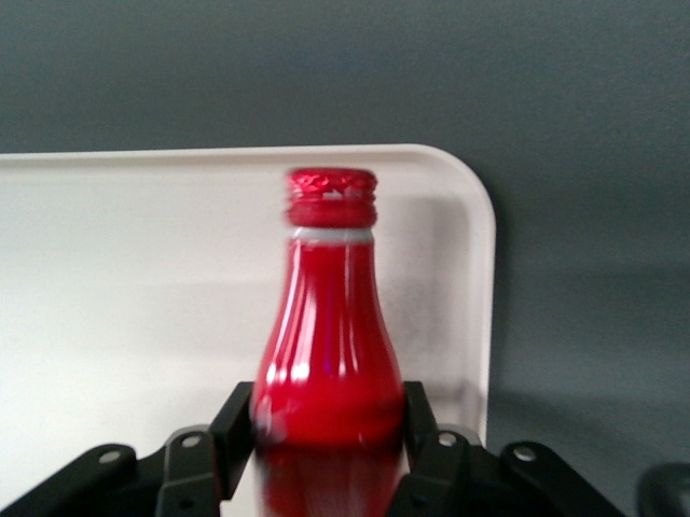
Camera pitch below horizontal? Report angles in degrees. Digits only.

77

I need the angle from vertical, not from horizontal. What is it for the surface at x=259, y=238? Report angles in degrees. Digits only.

90

